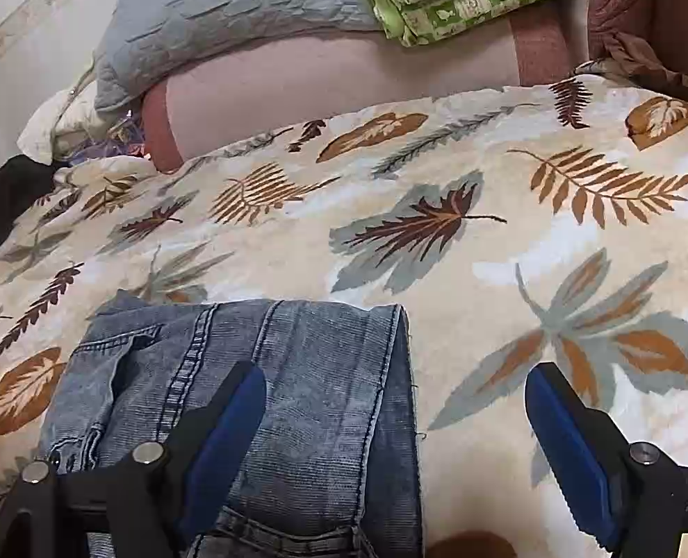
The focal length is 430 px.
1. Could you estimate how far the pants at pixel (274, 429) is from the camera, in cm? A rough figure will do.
19 cm.
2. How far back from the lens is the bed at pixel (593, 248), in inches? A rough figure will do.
10 in.
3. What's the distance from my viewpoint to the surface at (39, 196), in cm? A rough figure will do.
81 cm.
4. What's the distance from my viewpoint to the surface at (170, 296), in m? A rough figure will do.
0.38 m.
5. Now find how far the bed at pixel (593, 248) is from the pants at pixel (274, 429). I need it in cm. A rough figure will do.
24 cm.
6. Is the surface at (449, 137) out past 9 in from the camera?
Yes.
